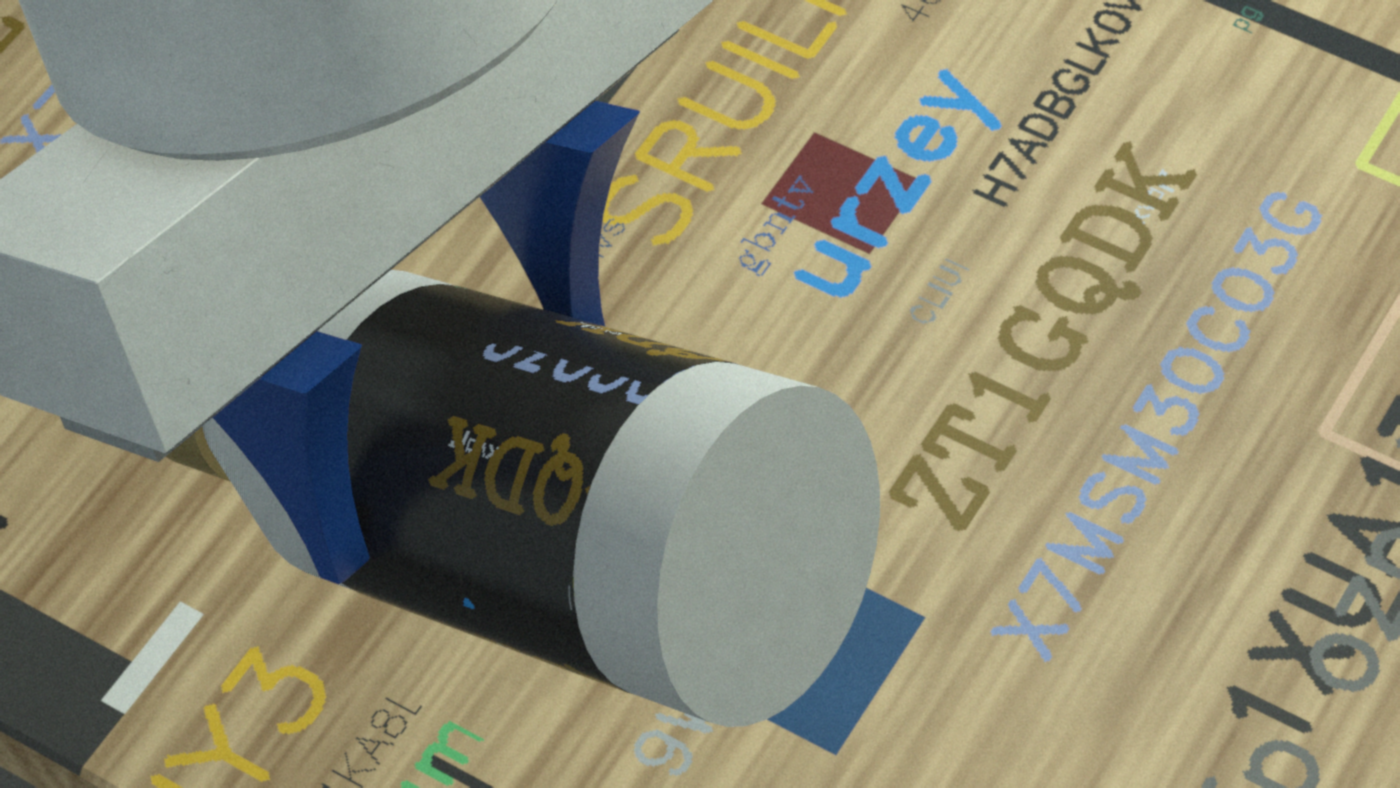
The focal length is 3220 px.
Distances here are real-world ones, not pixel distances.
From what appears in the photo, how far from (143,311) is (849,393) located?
1.707 ft

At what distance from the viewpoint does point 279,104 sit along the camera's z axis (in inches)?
15.75

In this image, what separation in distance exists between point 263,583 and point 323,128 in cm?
48.7

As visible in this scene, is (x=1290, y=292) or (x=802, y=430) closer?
(x=802, y=430)

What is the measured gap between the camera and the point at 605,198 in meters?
0.474

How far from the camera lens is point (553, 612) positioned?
439mm

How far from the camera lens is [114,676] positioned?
86.1cm

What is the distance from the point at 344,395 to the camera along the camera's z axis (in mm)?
436

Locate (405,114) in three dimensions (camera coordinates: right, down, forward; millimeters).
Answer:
(-37, -35, 407)

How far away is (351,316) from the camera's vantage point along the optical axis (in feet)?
1.546

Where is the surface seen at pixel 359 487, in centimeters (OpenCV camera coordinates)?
(-4.9, 1.3, 45.8)

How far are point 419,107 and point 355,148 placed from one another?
0.70 inches

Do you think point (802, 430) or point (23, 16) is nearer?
point (802, 430)

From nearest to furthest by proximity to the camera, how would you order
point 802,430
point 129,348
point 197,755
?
point 129,348, point 802,430, point 197,755

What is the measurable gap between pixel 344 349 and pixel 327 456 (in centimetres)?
2.1

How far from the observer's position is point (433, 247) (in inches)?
37.02

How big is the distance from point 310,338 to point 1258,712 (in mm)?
469

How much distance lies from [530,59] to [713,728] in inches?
16.82

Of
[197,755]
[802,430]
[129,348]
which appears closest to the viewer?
[129,348]

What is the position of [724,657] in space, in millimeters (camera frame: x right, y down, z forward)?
(3, 36, 439)

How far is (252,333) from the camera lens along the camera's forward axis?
0.415 meters

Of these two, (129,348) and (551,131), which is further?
(551,131)

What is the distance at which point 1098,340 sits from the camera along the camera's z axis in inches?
36.07
